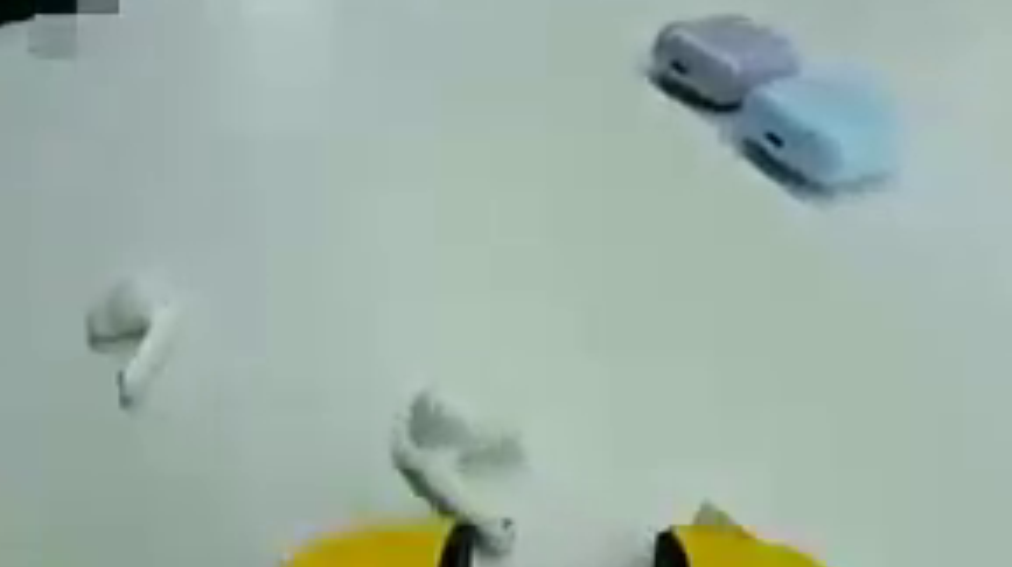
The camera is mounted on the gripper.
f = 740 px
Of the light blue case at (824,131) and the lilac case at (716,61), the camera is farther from the lilac case.
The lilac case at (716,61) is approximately 5.5 cm in width.
